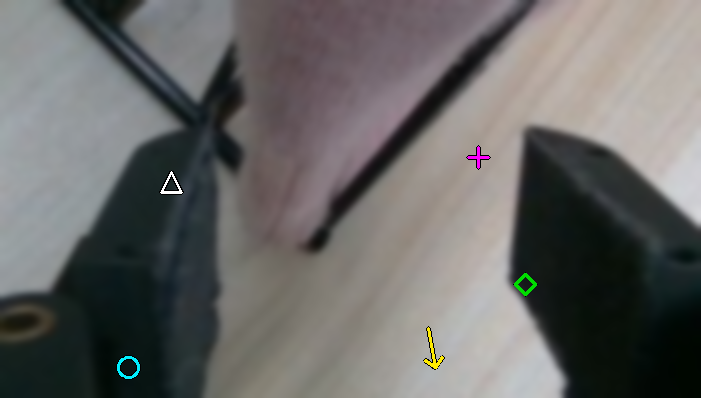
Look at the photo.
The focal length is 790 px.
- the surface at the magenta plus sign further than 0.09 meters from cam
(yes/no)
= Yes.
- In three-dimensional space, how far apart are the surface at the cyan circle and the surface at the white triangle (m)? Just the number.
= 0.022
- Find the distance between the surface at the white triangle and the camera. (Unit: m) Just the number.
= 0.086
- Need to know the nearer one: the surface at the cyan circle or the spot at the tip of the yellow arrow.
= surface at the cyan circle
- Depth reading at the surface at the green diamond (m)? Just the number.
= 0.108
